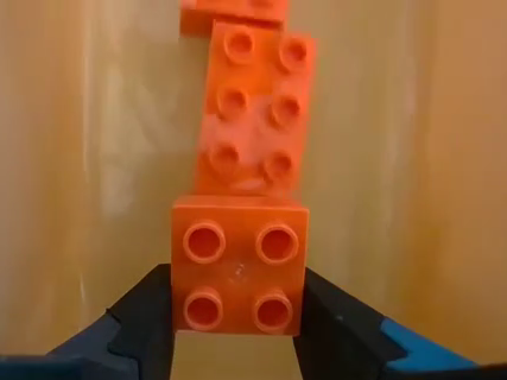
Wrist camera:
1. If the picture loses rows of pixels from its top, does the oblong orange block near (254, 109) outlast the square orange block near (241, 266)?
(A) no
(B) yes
A
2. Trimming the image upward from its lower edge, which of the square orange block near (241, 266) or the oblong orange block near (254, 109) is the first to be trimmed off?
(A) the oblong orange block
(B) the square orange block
B
